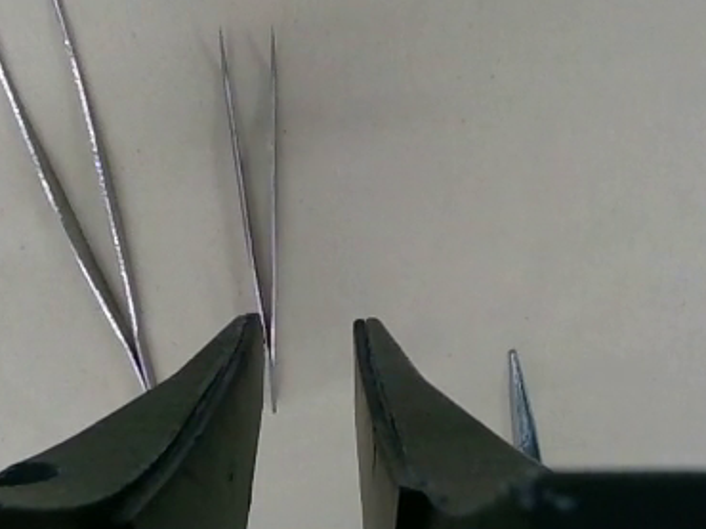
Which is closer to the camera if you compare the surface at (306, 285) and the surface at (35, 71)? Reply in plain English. For the surface at (306, 285) versus the surface at (35, 71), closer to the camera is the surface at (35, 71).
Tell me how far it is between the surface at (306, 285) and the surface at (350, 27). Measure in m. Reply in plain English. The distance of the surface at (306, 285) from the surface at (350, 27) is about 0.077 m.
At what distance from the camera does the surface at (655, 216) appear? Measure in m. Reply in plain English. The camera's distance to the surface at (655, 216) comes out to 0.232 m.
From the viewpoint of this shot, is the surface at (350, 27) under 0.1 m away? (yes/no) No.
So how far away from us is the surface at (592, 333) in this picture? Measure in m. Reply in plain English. Measured from the camera, the surface at (592, 333) is 0.246 m away.
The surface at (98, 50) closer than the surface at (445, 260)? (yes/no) Yes.
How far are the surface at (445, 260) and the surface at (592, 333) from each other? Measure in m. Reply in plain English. The distance of the surface at (445, 260) from the surface at (592, 333) is about 0.057 m.
